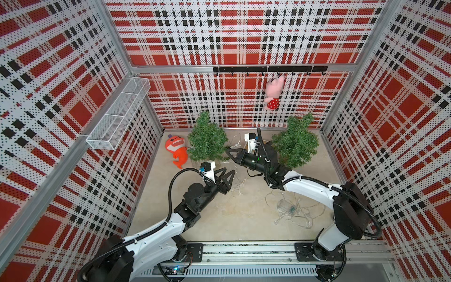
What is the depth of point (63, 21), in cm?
57.6
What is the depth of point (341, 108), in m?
1.08
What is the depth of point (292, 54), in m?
0.88
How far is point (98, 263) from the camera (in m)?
0.42
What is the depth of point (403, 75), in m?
0.69
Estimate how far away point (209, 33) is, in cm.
79.9
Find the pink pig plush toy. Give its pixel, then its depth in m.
(274, 88), 0.918 m
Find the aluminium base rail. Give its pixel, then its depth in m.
(251, 260), 0.739 m
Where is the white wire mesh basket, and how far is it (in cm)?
(108, 135), 69.5 cm
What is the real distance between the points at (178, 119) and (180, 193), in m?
0.53
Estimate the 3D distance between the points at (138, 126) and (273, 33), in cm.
87.8
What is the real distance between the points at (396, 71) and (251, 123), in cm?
80.0
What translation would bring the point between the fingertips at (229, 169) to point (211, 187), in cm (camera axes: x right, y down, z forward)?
-6.8, 5.8, -8.3
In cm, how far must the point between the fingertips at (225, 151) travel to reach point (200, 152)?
12.6
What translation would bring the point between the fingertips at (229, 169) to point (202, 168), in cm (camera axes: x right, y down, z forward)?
-9.9, -1.8, -10.5
